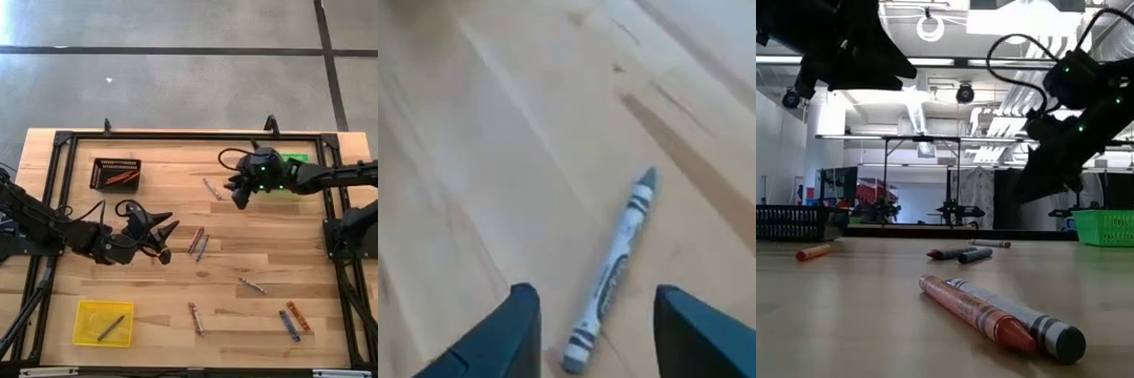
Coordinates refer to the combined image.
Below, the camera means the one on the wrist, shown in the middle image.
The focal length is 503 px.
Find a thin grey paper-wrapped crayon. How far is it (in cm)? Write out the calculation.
Location: (611, 270)
Opposite edges: (569, 372), (652, 167)
Apparent span = √((652 − 569)² + (372 − 167)²) = 221 px
Physical span ≈ 9.3 cm
Depth = focal length × physical span ÷ apparent span = 503 × 9.3 ÷ 221 = 21.2 cm
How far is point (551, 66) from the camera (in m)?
0.265
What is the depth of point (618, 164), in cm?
22.7
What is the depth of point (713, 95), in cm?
23.5
